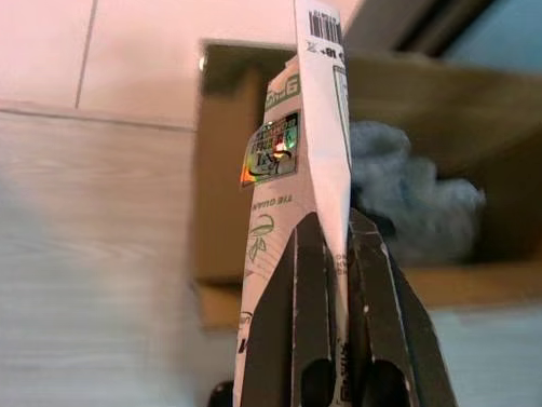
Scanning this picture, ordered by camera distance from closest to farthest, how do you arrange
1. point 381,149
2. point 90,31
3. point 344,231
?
point 344,231, point 381,149, point 90,31

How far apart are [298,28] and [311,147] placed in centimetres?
3.6

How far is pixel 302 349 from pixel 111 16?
90.5 cm

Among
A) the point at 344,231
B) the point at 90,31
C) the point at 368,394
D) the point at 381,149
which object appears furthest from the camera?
the point at 90,31

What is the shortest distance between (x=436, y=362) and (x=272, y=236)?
0.065 metres

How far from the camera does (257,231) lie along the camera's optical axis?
131 mm

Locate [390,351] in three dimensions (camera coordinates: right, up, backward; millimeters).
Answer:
(18, -22, -67)

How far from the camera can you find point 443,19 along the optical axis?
46.0 centimetres

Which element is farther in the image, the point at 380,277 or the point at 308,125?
the point at 308,125

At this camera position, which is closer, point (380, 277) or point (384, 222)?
point (380, 277)

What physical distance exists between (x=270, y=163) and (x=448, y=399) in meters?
0.088

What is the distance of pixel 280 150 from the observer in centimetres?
13.2

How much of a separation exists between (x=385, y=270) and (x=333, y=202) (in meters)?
0.019

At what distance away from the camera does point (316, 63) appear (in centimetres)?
11.1

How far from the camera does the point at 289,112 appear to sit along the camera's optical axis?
0.131 m

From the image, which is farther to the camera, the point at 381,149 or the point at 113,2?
the point at 113,2

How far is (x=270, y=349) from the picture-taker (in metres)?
0.069

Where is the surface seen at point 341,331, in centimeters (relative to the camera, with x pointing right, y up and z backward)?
(1.2, -2.3, -7.8)

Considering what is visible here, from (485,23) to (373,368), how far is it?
0.483 m

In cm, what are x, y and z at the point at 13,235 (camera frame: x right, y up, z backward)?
(-37.2, -4.6, -66.5)

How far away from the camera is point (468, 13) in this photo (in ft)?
1.426

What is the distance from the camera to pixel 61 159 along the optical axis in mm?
713

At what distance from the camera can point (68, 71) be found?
0.775 metres
